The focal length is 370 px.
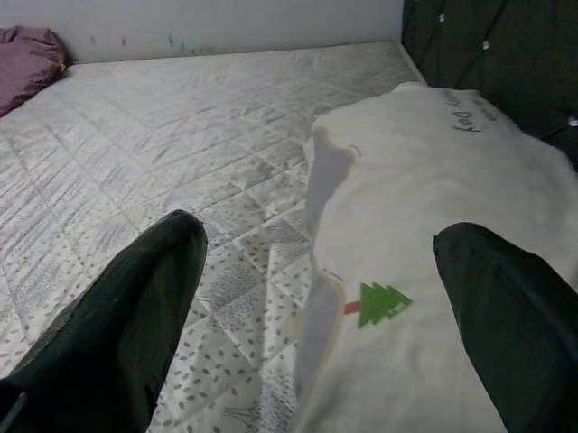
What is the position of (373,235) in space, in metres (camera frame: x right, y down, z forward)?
(0.082, 0.021, 0.361)

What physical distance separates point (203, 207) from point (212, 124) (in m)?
0.335

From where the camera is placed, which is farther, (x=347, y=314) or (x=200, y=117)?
(x=200, y=117)

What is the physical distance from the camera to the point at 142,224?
0.632 meters

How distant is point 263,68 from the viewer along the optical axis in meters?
1.190

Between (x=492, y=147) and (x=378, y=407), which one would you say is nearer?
(x=378, y=407)

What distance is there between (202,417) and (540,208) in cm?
39.0

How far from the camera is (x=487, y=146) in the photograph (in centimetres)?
41.0

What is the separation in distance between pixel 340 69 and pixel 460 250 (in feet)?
3.676

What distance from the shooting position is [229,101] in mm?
1011

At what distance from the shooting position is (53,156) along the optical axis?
33.63 inches

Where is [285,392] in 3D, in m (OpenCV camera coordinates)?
(-0.004, 0.195, 0.401)

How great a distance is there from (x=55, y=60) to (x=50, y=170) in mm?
748

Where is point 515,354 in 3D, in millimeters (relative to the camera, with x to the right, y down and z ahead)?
(44, 27, 72)

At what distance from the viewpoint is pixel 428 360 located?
277mm

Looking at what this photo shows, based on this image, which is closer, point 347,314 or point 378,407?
point 378,407

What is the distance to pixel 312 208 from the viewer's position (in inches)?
19.55

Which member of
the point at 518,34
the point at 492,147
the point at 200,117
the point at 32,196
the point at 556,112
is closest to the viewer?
the point at 492,147

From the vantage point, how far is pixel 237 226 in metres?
0.610

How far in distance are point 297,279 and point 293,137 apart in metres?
0.402

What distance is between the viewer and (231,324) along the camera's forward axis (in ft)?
1.543

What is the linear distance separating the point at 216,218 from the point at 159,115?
49.4 centimetres

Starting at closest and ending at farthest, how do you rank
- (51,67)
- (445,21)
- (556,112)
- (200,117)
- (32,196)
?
(556,112), (32,196), (445,21), (200,117), (51,67)
